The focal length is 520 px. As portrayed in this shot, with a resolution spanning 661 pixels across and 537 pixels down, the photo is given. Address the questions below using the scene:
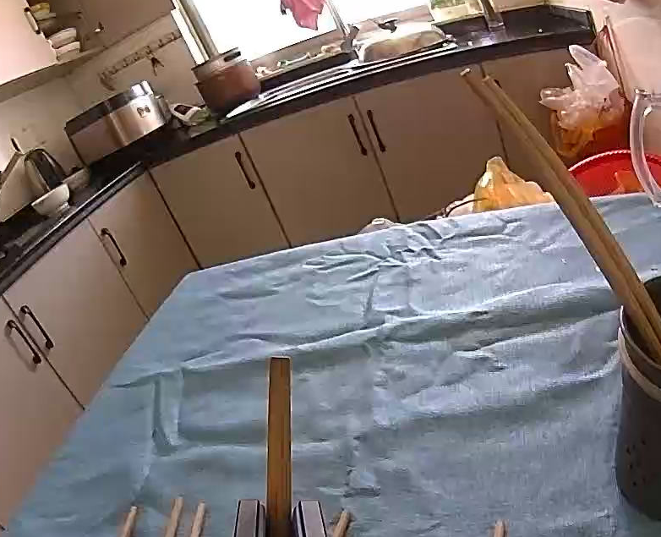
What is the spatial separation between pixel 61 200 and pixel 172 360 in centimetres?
121.2

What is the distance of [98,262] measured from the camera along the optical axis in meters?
1.349

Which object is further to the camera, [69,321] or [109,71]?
[109,71]

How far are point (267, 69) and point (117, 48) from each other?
654mm

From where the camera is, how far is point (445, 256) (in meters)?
0.505

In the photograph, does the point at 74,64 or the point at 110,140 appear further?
the point at 74,64

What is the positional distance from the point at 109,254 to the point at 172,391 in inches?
42.38

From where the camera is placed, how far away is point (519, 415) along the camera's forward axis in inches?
11.89

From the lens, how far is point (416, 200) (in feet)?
5.054

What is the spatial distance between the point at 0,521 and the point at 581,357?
1.115m

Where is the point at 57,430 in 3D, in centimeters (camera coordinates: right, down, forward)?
(-65.3, 36.9, 107.5)

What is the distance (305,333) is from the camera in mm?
463

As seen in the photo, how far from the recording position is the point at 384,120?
144.0 cm

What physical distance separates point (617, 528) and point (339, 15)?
1.941m

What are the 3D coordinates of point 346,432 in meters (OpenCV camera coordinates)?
(0.012, 0.110, 0.338)

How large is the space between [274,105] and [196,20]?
0.831 meters

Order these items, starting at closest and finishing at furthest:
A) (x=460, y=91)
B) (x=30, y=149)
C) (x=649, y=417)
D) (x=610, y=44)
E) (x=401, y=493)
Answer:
(x=649, y=417) < (x=401, y=493) < (x=610, y=44) < (x=460, y=91) < (x=30, y=149)

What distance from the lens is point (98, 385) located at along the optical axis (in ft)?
4.065

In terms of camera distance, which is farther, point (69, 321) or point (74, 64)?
point (74, 64)

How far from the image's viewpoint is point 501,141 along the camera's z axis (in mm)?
1391

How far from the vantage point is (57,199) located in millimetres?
1456

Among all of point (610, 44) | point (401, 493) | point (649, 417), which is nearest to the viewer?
point (649, 417)

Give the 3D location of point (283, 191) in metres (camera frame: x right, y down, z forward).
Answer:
(-0.142, -0.243, 1.613)
